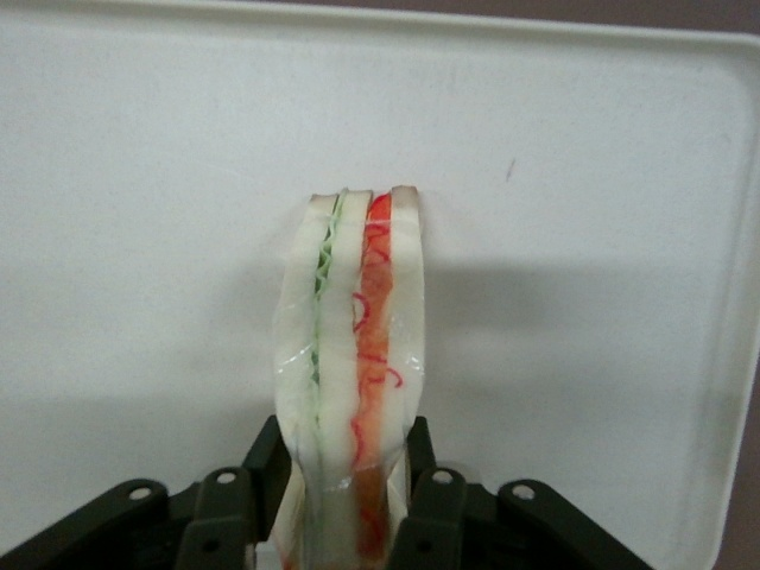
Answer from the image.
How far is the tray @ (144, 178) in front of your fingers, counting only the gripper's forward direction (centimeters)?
~4.6 cm
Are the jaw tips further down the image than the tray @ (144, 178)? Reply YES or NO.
YES
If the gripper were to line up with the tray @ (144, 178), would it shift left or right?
Left
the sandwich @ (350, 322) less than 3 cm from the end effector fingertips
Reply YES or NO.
NO
